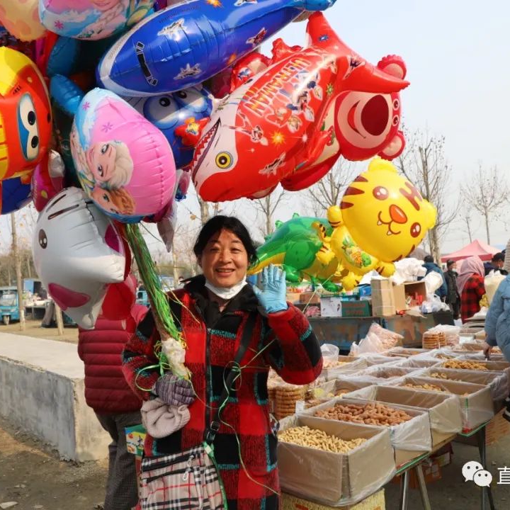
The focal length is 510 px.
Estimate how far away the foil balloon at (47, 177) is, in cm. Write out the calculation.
Edge pixels: (55, 151), (37, 211)
True span ≈ 27.3 cm
Span in pixels = √((55 − 37)² + (211 − 151)²) = 63 px
Distance = focal length × true span ÷ span in pixels = 510 × 27.3 ÷ 63 = 221.0 cm
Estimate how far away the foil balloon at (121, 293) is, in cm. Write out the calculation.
Edge pixels: (130, 272), (116, 320)
True span ≈ 22.2 cm
Span in pixels = √((130 − 116)² + (320 − 272)²) = 50 px
Distance = focal length × true span ÷ span in pixels = 510 × 22.2 ÷ 50 = 226.4 cm
